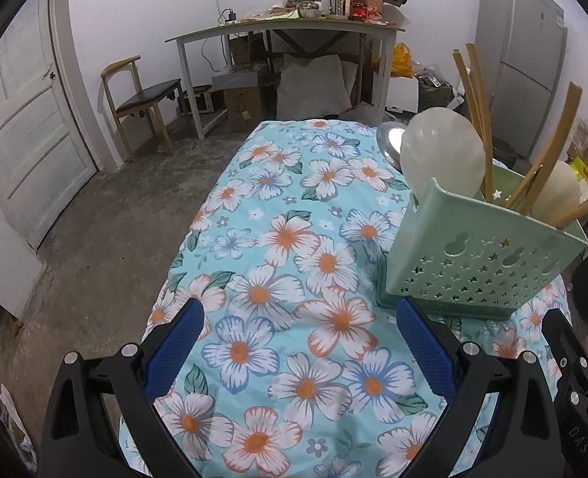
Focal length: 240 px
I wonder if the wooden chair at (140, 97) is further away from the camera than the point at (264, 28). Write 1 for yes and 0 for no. 1
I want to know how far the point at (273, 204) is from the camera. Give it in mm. about 290 millimetres
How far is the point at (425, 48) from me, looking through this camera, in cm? about 137.5 centimetres
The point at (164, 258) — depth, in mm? about 875 millimetres
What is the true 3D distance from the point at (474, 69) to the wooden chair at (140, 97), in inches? about 64.7 inches
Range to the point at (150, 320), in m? about 0.220 metres
